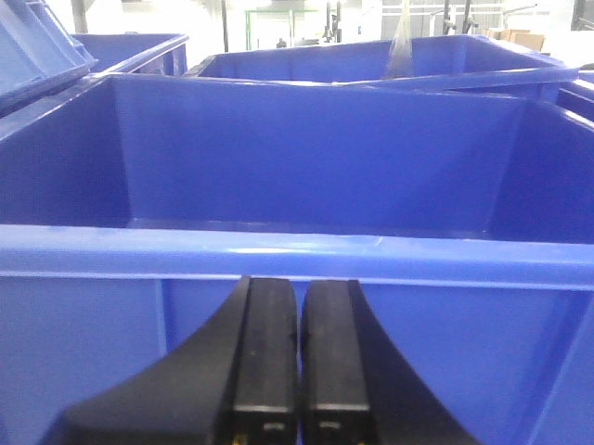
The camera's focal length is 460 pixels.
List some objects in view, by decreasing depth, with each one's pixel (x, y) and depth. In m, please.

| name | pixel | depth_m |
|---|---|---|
| blue plastic bin | [473, 63] | 0.790 |
| blue plastic bin | [159, 54] | 0.782 |
| blue plastic bin | [131, 207] | 0.537 |
| blue plastic bin | [577, 96] | 0.513 |
| blue plastic bin | [38, 57] | 0.454 |

